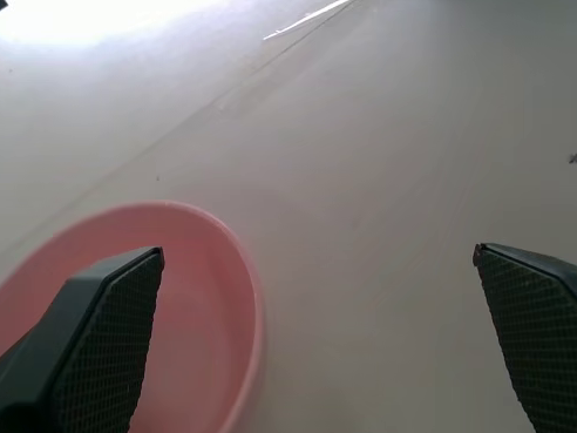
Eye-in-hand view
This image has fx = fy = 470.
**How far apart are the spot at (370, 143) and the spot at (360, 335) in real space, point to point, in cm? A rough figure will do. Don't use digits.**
twelve centimetres

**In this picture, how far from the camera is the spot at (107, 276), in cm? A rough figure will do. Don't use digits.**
eight centimetres

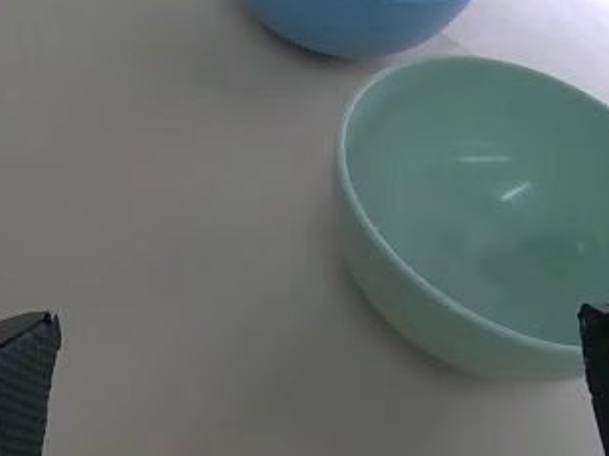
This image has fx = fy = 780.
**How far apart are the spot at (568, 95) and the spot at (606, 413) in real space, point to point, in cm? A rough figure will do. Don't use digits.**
twenty-two centimetres

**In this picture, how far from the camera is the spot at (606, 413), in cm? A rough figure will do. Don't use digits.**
ten centimetres

